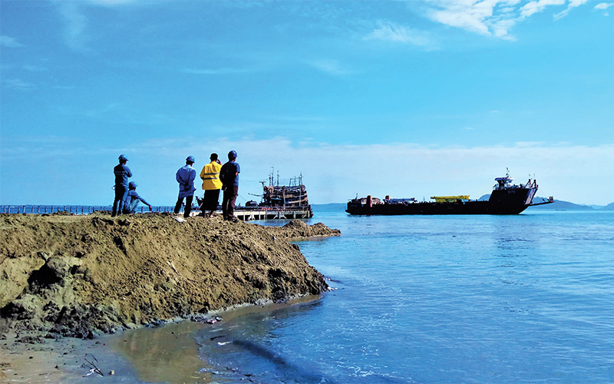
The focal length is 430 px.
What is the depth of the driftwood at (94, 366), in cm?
546.9
